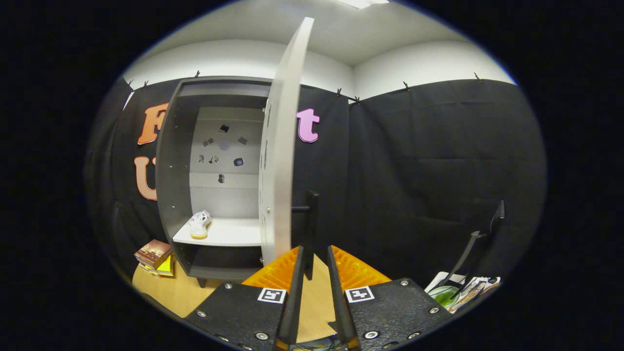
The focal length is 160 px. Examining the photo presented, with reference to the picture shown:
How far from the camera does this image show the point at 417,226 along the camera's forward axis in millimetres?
709

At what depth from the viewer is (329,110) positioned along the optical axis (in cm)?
113.2

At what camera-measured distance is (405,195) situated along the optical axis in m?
0.796

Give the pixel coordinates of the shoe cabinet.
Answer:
(168, 195)

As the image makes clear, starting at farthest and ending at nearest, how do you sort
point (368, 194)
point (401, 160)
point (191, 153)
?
point (368, 194)
point (401, 160)
point (191, 153)

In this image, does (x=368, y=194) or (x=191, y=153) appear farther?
(x=368, y=194)

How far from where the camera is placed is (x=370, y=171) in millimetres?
1024

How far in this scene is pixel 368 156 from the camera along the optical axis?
3.474ft

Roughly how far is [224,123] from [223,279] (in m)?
0.774

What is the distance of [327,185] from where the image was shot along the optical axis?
1144mm

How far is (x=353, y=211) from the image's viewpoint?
1133 mm

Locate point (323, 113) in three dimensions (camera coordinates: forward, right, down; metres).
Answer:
(1.112, 0.056, -0.592)

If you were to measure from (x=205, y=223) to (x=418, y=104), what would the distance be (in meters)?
1.229

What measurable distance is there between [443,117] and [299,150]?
0.924m

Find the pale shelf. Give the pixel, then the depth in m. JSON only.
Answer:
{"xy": [229, 233], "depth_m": 0.468}

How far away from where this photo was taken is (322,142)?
3.659 ft

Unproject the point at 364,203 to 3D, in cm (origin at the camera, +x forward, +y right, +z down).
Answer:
(105.1, 33.1, 17.0)

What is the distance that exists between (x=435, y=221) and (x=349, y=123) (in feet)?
3.452

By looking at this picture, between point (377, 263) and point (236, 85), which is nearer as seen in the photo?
point (236, 85)
